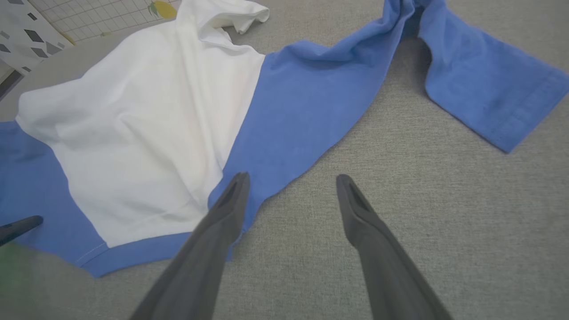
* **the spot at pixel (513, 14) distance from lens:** 23.4 centimeters
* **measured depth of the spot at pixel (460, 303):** 13.1 centimeters
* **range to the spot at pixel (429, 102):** 18.9 centimeters
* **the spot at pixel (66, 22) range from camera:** 90.1 centimeters
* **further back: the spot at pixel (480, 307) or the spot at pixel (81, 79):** the spot at pixel (81, 79)
